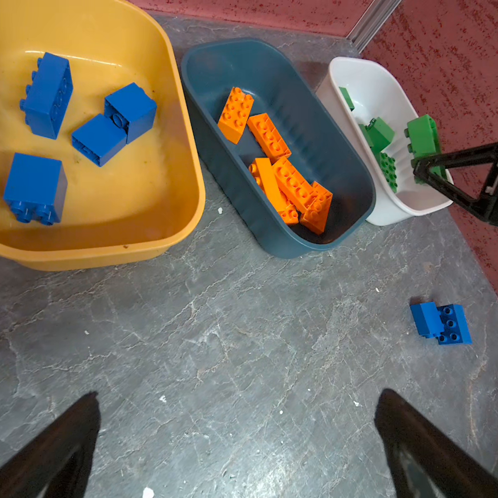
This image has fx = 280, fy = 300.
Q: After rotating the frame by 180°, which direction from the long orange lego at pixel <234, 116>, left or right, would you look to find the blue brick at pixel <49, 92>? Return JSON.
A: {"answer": "right"}
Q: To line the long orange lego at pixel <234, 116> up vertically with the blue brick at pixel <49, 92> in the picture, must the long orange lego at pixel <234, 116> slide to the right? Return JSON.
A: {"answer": "no"}
